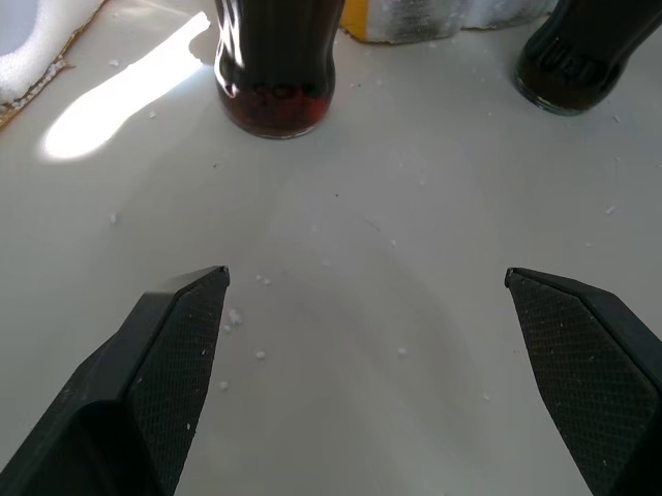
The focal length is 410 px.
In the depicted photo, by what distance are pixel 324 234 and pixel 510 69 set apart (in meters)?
0.18

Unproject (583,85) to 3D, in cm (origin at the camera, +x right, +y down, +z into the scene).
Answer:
(13.7, -8.9, 22.0)

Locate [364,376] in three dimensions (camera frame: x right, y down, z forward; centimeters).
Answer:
(1.2, 4.4, 14.2)

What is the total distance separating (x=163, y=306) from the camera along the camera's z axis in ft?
0.24

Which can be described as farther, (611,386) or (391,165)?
(391,165)

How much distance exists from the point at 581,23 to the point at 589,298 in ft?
0.63

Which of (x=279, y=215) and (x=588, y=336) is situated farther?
(x=279, y=215)

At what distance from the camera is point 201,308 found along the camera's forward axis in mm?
84

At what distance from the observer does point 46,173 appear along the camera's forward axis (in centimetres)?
16.8

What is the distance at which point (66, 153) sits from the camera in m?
0.17

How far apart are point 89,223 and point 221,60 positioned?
0.09 meters

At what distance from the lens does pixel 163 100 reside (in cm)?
19.8

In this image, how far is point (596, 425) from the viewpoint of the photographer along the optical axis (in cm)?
6.9

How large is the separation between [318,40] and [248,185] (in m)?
0.07

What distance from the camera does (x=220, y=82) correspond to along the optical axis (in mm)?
186

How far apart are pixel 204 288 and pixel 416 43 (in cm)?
22.7

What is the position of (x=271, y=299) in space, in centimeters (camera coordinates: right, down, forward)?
(-2.2, 1.8, 15.1)

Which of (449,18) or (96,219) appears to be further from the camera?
(449,18)

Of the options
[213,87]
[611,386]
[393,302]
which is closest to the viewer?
[611,386]

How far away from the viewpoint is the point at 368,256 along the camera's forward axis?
0.17 meters

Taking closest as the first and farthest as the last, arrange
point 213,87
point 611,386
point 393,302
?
1. point 611,386
2. point 393,302
3. point 213,87

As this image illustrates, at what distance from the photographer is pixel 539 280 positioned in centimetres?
8.9
